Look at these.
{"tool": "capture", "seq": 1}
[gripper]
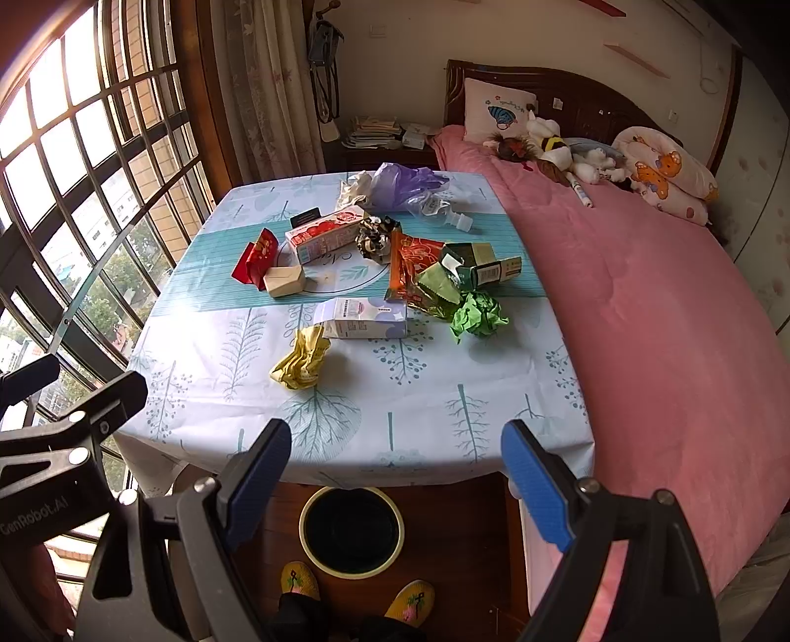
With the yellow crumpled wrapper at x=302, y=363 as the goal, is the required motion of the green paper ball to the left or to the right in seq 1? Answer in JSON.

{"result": "left"}

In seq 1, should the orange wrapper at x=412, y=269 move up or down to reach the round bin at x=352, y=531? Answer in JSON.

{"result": "down"}

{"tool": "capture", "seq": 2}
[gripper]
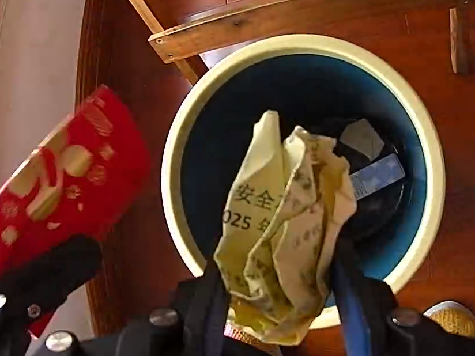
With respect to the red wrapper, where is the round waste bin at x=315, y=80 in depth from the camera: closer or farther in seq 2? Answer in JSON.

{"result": "farther"}

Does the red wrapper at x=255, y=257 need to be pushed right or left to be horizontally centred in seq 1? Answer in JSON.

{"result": "right"}

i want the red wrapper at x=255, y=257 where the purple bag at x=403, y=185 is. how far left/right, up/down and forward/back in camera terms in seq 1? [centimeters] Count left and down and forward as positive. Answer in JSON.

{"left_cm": -21.9, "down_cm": -14.6, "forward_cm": 7.8}

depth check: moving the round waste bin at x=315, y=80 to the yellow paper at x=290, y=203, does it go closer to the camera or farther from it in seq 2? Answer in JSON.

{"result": "closer"}

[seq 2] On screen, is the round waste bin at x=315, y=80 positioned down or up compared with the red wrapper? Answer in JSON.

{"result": "up"}

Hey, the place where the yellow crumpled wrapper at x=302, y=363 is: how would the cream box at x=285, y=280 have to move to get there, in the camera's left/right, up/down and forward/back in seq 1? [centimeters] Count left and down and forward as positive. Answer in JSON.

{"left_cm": -5.5, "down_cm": 10.7, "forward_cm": -8.9}

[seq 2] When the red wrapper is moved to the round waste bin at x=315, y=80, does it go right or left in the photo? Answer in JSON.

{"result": "right"}

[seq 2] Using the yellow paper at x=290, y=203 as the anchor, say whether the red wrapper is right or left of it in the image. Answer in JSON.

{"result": "left"}

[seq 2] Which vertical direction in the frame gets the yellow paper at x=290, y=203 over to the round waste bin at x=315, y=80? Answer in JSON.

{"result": "up"}

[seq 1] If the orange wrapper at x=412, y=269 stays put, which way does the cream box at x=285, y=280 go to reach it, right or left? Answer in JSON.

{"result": "right"}

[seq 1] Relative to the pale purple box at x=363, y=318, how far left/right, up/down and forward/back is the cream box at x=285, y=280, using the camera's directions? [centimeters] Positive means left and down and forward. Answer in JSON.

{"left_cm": 11.8, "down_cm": -5.9, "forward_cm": 5.5}

